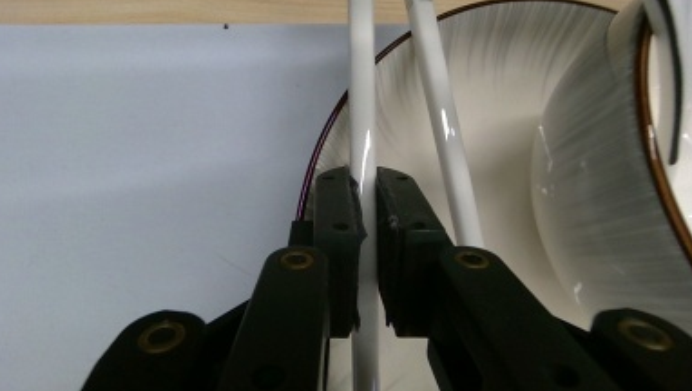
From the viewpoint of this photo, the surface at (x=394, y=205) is 8.8 centimeters away.
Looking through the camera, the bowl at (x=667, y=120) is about 8.9 centimeters away.
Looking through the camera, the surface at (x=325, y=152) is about 9.6 centimeters away.
